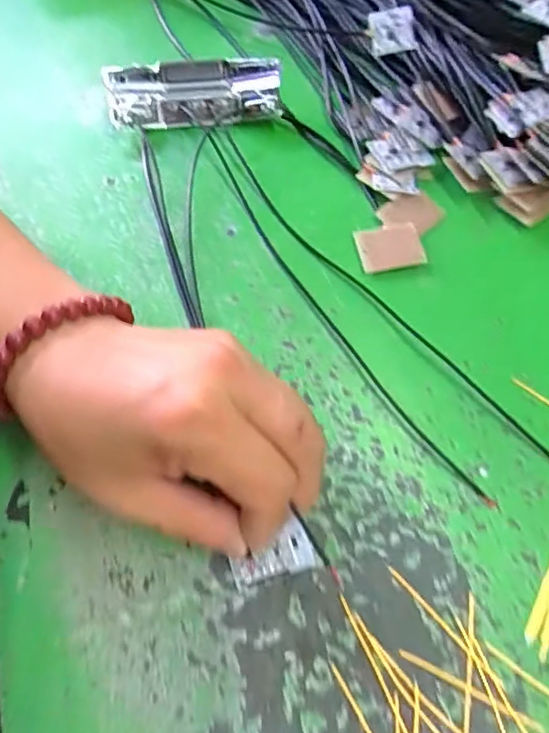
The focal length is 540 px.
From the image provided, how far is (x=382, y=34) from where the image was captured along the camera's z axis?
332mm

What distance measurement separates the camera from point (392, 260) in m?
0.27

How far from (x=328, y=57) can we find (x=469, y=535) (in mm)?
304

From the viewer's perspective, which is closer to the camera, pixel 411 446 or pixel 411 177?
pixel 411 446

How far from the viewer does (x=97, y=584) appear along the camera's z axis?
210 mm

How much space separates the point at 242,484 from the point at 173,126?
232 mm

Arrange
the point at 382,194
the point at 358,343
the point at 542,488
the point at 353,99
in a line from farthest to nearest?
the point at 353,99 → the point at 382,194 → the point at 358,343 → the point at 542,488

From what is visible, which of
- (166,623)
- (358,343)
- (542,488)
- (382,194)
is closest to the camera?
(166,623)

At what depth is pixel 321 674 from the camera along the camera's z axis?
0.650 feet

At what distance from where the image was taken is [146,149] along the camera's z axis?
30.7cm

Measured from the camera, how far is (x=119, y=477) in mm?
185

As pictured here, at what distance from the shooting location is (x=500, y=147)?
0.930 ft

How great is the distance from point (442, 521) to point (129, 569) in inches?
4.98

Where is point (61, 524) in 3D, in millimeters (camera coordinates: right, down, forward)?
(-87, 64, 220)

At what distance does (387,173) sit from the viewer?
0.959 feet

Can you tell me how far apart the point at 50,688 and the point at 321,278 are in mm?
207

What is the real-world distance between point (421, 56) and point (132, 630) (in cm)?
34.3

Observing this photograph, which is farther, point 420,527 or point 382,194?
point 382,194

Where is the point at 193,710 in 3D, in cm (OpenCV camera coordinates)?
(-2.9, 12.2, 19.3)

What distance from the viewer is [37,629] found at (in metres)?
0.20

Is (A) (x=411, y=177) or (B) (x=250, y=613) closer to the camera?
(B) (x=250, y=613)

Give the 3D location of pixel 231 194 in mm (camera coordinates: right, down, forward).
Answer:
(-23, -93, 294)

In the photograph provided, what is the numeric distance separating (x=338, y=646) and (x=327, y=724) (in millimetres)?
25
